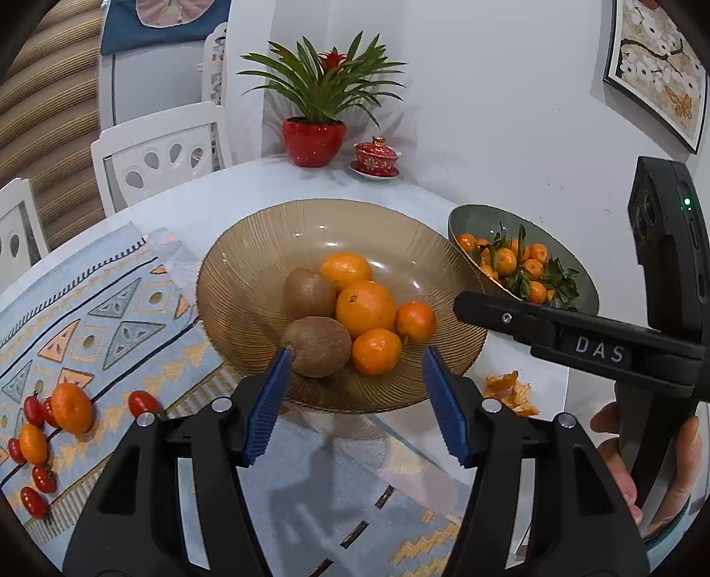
Query: How far from the camera would you say the surface at (505,140) is? Round it. Don't use digits.
Result: Forty-five centimetres
Query: Compare the surface at (285,216) with the surface at (335,298): which one is closer to the camera?
Result: The surface at (335,298)
Query: Is it the surface at (325,506) or the surface at (187,205) that's closer to the camera?
Result: The surface at (325,506)
Query: Quick sanity check: the surface at (528,486) more than 30 centimetres out from the camera? Reply YES or NO.
Result: NO
Query: Work out how far the surface at (348,341) is from the camera's viewpoint. Round it. Don't use digits.
Result: Twenty-three centimetres
